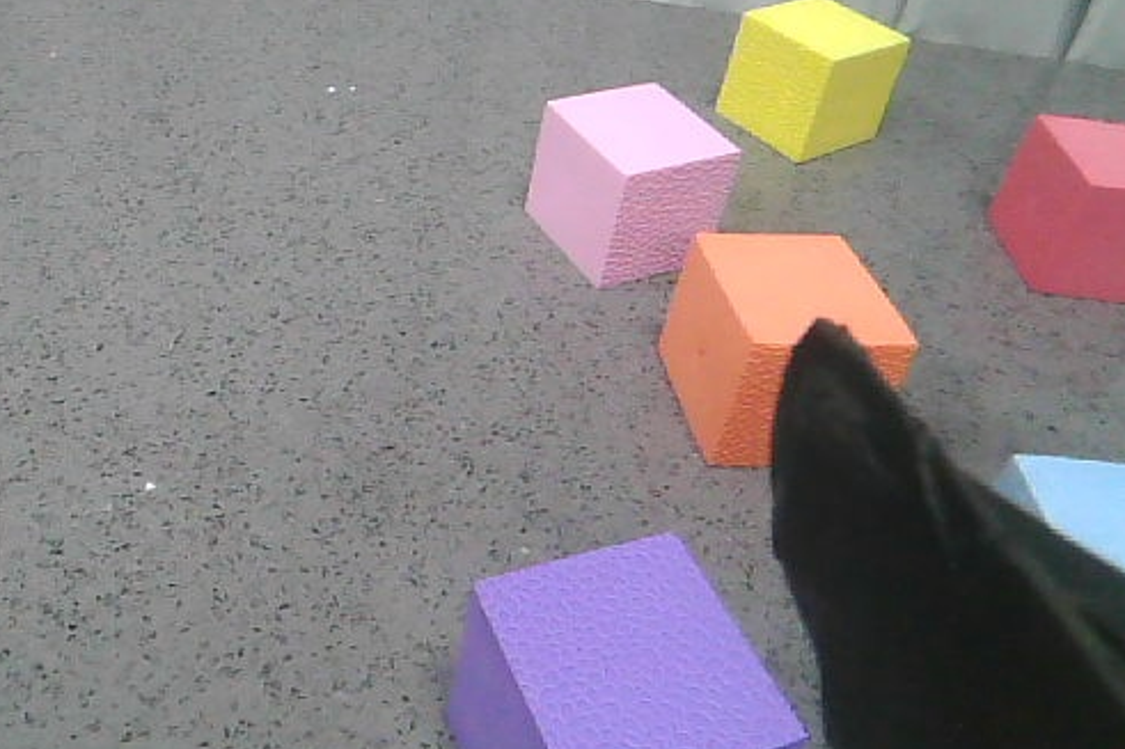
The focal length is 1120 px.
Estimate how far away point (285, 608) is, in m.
0.340
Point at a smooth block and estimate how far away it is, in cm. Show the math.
Position in the image: (612, 690)
Edges: (457, 674), (766, 674)
Apparent size = 766 - 457 = 309 px
True size ≈ 7.8 cm
Depth = focal length × true size / apparent size = 1120 × 7.8 / 309 = 28.3 cm
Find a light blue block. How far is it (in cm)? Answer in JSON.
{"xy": [1091, 500], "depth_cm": 32.9}
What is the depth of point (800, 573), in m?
0.100
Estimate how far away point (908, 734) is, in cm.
8.3
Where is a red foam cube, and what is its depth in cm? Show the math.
Position in the image: (1066, 214)
Edges: (1067, 117), (1067, 294)
Apparent size = 294 - 117 = 177 px
True size ≈ 8.1 cm
Depth = focal length × true size / apparent size = 1120 × 8.1 / 177 = 51.3 cm
